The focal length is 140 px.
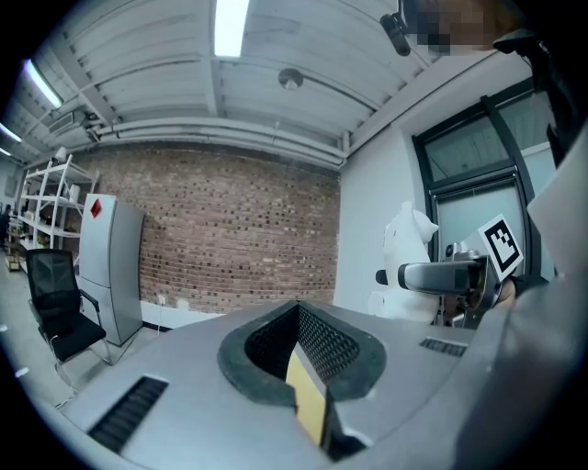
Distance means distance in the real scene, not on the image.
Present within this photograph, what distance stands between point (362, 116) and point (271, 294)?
2476 millimetres

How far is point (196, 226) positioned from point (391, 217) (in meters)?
2.080

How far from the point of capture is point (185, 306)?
128.1 cm

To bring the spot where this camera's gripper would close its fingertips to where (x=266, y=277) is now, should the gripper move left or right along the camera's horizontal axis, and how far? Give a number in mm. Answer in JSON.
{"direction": "left", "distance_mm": 360}

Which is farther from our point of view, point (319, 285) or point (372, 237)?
point (319, 285)

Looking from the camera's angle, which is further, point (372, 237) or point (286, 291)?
point (286, 291)

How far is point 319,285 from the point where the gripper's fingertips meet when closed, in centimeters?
187.3

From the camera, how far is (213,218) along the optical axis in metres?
1.470

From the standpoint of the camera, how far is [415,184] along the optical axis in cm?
98.5

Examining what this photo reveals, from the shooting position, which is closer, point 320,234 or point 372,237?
point 372,237

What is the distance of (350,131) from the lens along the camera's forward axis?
1.584 m

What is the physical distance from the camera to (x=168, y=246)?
1.277 meters

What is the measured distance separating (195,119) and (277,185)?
1262 millimetres

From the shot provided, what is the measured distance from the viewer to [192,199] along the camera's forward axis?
4.583ft

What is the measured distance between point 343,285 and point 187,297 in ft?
6.416

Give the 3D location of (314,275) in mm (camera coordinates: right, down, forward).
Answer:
(254, 565, 1821)

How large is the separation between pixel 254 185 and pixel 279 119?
95.6cm

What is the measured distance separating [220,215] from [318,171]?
148.7 centimetres

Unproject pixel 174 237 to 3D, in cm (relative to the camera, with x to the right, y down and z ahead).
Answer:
(-140.9, 3.6, 130.6)

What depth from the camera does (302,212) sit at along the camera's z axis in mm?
1824

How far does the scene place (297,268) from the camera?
1752 mm

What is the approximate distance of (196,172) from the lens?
1.418 metres

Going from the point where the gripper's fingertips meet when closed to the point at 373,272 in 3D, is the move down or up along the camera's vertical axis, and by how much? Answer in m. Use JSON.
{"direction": "down", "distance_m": 0.346}

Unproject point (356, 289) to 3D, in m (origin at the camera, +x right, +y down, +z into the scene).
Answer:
(0.725, 0.661, 1.509)

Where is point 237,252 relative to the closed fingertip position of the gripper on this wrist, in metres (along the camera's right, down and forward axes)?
(-0.687, 0.165, 1.427)
